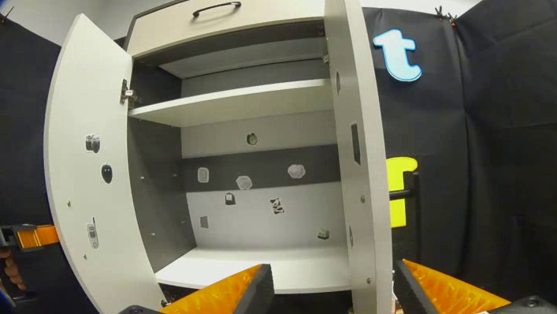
(1) Which is nearer to us in this shot, the surface at column 123, row 78 or the surface at column 295, row 161?
Solution: The surface at column 123, row 78.
(2) Work out how far the surface at column 220, row 252 is from the camera's viewpoint. I need it in cm.
Solution: Roughly 55.1 cm.
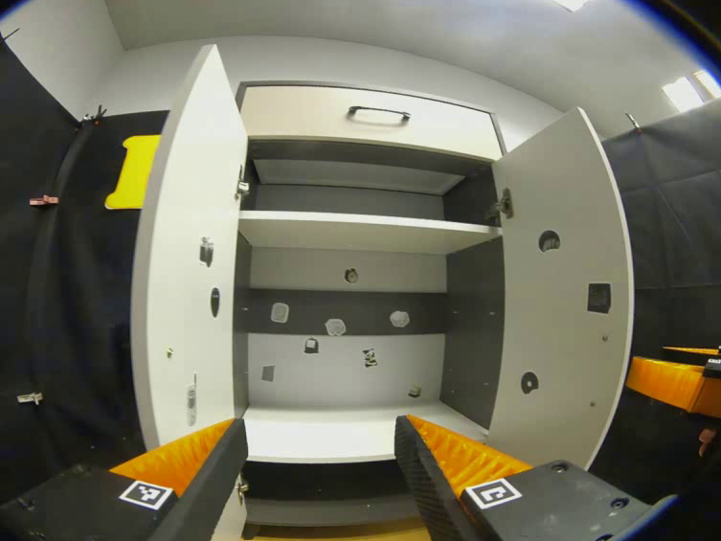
(3) Which is nearer to us in this shot, the top drawer @ column 371, row 117 or the shoe cabinet @ column 345, row 313?
Solution: The top drawer.
(4) Work out how far the surface at column 433, row 323 is from the camera's viewpoint. I need it in cm.
Solution: Roughly 80.1 cm.
